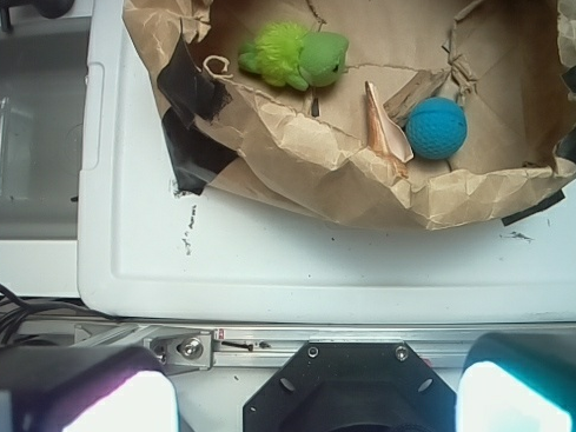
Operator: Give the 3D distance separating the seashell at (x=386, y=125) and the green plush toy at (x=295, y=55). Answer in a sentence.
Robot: The direct distance between the seashell at (x=386, y=125) and the green plush toy at (x=295, y=55) works out to 78 mm.
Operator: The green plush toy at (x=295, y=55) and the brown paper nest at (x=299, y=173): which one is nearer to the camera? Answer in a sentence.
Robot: When the green plush toy at (x=295, y=55) and the brown paper nest at (x=299, y=173) are compared by distance to the camera, the closer is the brown paper nest.
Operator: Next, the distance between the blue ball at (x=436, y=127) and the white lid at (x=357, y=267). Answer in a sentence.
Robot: Going straight from the blue ball at (x=436, y=127) to the white lid at (x=357, y=267) covers 109 mm.
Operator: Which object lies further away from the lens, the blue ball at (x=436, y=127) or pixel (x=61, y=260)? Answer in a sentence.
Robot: Seen from the camera, of the blue ball at (x=436, y=127) and pixel (x=61, y=260) the further one is pixel (x=61, y=260).
